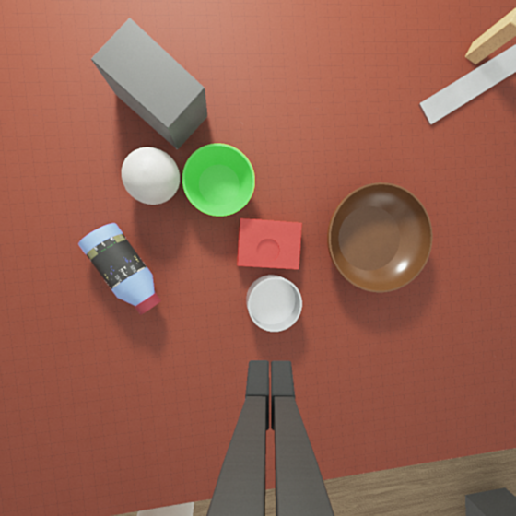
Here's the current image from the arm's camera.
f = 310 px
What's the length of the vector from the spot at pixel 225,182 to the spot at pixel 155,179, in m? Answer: 0.099 metres
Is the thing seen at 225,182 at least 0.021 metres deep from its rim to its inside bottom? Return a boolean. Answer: true
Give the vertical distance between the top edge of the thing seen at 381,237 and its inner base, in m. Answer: 0.034 metres
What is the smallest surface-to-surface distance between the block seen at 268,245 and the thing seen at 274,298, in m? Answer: 0.012 metres
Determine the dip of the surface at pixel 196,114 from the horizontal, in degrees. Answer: 90°
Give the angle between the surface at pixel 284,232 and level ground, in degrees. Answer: 0°
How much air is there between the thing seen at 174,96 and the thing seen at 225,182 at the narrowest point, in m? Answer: 0.027 metres
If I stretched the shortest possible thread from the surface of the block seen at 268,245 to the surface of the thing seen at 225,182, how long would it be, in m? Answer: 0.015 metres
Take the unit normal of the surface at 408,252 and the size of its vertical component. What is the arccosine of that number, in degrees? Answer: 41°
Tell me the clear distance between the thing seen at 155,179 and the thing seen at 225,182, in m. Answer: 0.005 metres
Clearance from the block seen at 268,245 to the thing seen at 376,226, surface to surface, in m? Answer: 0.034 metres
